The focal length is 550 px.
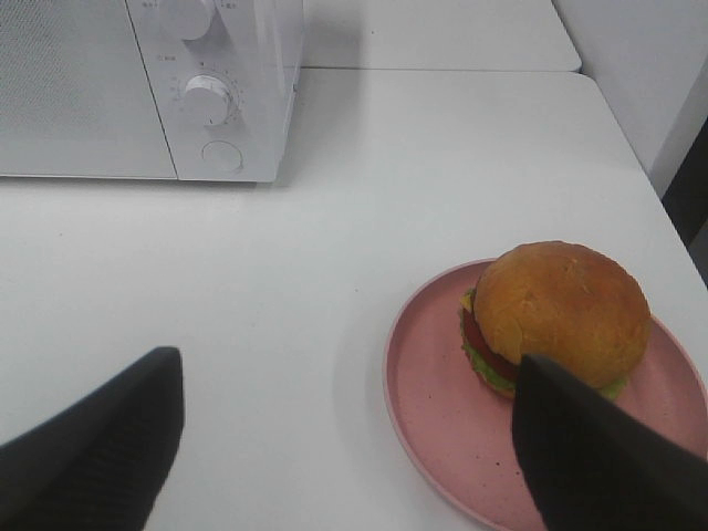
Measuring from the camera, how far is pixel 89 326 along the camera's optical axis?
0.422 m

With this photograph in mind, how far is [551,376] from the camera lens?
111 millimetres

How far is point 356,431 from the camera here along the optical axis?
0.361 m

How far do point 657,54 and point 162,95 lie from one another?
1.524ft

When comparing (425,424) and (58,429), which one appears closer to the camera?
(58,429)

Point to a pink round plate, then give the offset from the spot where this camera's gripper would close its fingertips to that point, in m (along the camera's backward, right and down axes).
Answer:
(437,420), offset (-0.236, 0.053, 0.082)

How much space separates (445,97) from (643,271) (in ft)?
0.982

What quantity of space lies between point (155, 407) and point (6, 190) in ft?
1.759

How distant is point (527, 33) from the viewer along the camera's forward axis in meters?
0.750

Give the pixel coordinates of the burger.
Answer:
(562, 310)

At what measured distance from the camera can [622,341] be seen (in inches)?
10.35

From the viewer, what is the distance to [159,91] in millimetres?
456

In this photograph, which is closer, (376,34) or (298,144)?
(298,144)

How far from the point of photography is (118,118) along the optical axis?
1.562ft

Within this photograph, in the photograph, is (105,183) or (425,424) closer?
(425,424)

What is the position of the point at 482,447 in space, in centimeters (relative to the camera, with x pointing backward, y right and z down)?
(-34.5, 7.9, 12.5)

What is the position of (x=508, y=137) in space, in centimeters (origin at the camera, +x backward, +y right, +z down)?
(-59.2, 16.4, -11.5)

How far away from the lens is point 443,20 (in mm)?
781

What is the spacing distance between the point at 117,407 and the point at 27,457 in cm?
1.6
